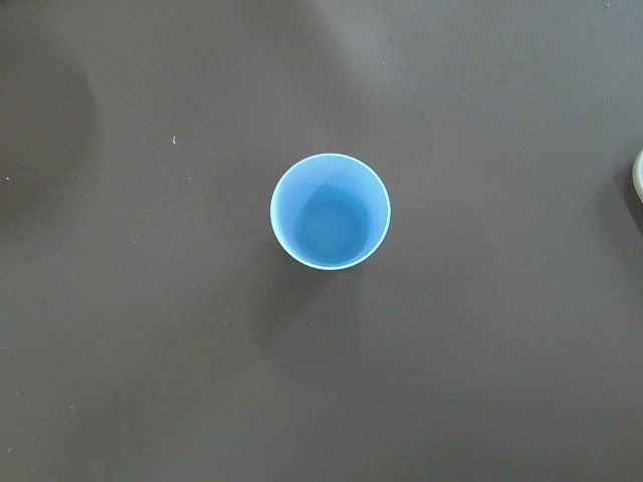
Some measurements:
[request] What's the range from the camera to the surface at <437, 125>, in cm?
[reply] 39.2 cm
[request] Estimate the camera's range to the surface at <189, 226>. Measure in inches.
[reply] 15.2 in
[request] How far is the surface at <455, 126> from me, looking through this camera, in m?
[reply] 0.391 m
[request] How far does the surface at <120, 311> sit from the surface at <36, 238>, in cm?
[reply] 9.6 cm
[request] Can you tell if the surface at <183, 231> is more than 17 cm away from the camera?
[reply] yes
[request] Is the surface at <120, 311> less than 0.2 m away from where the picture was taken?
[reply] no
